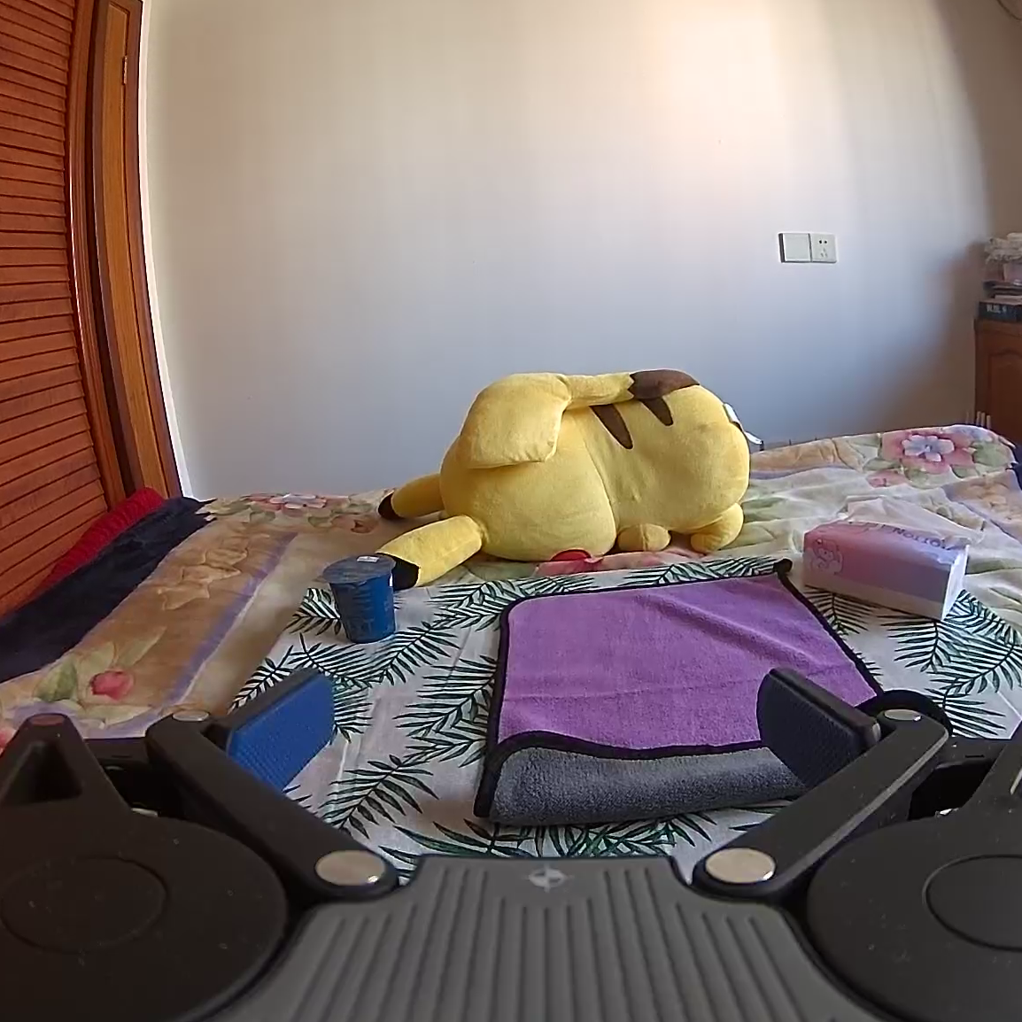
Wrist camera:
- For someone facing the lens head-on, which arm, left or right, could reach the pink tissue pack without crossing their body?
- Left
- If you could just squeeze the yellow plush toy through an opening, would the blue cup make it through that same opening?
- Yes
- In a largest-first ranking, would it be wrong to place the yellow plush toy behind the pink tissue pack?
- Yes
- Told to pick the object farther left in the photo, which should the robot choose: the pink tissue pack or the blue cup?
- The blue cup
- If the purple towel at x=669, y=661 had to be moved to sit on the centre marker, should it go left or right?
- Left
